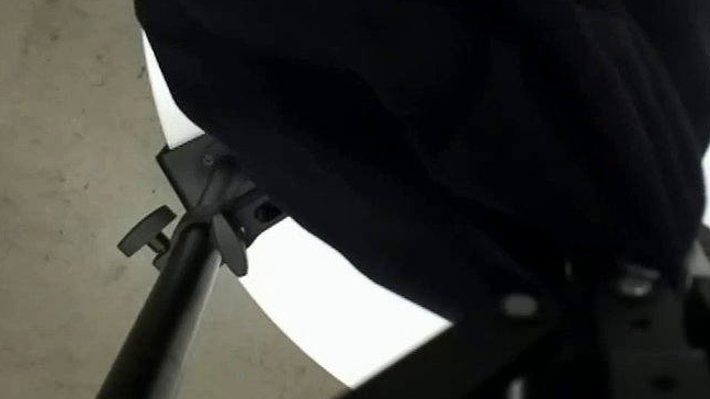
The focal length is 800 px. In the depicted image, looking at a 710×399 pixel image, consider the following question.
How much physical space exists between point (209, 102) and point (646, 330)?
0.104 metres

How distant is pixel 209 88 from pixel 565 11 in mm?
79

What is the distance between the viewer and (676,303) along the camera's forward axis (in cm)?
12.3

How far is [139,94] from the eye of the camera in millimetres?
1453

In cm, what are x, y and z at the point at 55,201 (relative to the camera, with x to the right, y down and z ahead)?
(-51.4, 0.0, 151.1)

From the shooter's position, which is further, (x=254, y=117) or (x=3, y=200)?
(x=3, y=200)

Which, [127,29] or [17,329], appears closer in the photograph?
[127,29]

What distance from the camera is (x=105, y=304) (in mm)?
1579

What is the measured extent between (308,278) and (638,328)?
64.6cm

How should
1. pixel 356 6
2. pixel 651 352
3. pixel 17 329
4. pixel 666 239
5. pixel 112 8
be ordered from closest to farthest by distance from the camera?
1. pixel 651 352
2. pixel 666 239
3. pixel 356 6
4. pixel 112 8
5. pixel 17 329

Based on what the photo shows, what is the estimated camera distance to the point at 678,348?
105 millimetres

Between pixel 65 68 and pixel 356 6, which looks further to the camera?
pixel 65 68

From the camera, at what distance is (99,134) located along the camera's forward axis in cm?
147.3

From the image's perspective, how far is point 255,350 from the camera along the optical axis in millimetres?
1642

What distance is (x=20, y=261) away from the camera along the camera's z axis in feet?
5.071

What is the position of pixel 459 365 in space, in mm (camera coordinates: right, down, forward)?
(14, 22, 107)

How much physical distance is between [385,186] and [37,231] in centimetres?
147.8

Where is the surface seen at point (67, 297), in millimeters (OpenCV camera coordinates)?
(-511, 175, 1571)

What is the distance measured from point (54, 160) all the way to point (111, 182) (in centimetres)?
9.8

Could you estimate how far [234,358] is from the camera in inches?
64.74

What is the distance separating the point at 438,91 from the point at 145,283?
1.487 meters

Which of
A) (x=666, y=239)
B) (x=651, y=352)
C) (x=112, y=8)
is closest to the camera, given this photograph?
(x=651, y=352)

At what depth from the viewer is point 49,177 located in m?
1.497
